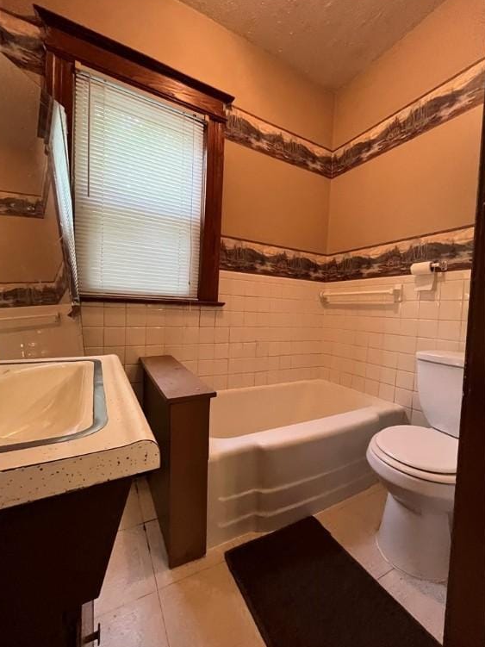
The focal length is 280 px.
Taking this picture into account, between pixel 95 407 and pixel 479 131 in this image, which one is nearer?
pixel 95 407

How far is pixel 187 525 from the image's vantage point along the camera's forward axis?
114 centimetres

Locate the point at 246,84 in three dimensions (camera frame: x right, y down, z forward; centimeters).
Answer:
(3, -165, 194)

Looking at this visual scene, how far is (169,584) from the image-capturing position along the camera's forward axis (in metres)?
1.07

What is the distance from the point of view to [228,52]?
6.08 feet

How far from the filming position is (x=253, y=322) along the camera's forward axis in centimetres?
212

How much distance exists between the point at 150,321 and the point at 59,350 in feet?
1.80

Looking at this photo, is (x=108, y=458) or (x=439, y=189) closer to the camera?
(x=108, y=458)

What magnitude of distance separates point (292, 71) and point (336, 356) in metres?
2.20

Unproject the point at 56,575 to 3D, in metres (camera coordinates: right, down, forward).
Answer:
(-0.30, 0.41, 0.46)

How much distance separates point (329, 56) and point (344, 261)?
1.43 metres

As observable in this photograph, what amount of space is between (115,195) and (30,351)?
0.99 meters

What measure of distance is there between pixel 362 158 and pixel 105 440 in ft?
8.01

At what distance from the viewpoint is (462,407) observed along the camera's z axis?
38 cm

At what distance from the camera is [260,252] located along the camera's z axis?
210cm

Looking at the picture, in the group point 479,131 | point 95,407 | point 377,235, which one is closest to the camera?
point 95,407

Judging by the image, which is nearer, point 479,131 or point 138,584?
point 138,584

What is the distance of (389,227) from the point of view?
192 centimetres

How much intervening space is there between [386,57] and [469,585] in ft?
9.05

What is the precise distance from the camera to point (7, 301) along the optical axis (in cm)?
110

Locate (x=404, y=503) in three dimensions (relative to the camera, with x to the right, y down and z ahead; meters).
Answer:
(0.69, 0.77, 1.22)

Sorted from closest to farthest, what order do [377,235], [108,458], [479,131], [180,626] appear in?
[108,458]
[180,626]
[479,131]
[377,235]

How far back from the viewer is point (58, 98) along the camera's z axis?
1.42 meters
